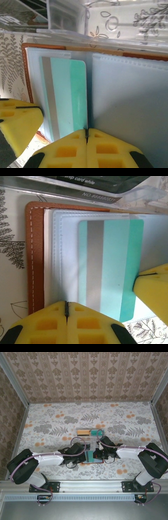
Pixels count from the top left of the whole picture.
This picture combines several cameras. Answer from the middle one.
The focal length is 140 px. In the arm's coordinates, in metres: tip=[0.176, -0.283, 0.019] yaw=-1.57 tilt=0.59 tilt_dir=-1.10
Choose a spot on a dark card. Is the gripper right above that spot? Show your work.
Dark card: pixel (99, 177)
Going straight down, the gripper lands at: (61, 304)
Offset right in the picture ≈ 0.012 m
Offset up in the picture ≈ 0.078 m
Picture right, in the arm's axes = (cos(yaw), sin(yaw)) = (cos(-1.57), sin(-1.57)) = (0.001, -1.000)
Picture up, in the arm's axes = (-sin(yaw), cos(yaw)) = (1.000, 0.001)
Move = offset right * picture right + offset up * picture up = 0.012 * (0.001, -1.000) + 0.078 * (1.000, 0.001) = (0.078, -0.012) m
New position = tip + move = (0.176, -0.283) + (0.078, -0.012) = (0.254, -0.295) m
Distance to move = sqrt(0.078^2 + (-0.012)^2) = 0.079 m
Lined up (within 0.02 m)? 0.079 >= 0.02, so no
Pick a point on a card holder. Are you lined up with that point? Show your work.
Card holder: pixel (35, 260)
Going straight down, the gripper lands at: (61, 304)
Offset right in the picture ≈ -0.019 m
Offset up in the picture ≈ 0.034 m
Picture right, in the arm's axes = (cos(yaw), sin(yaw)) = (cos(-1.57), sin(-1.57)) = (0.001, -1.000)
Picture up, in the arm's axes = (-sin(yaw), cos(yaw)) = (1.000, 0.001)
Move = offset right * picture right + offset up * picture up = -0.019 * (0.001, -1.000) + 0.034 * (1.000, 0.001) = (0.034, 0.019) m
New position = tip + move = (0.176, -0.283) + (0.034, 0.019) = (0.210, -0.264) m
Distance to move = sqrt(0.034^2 + 0.019^2) = 0.039 m
Lined up (within 0.02 m)? 0.039 >= 0.02, so no
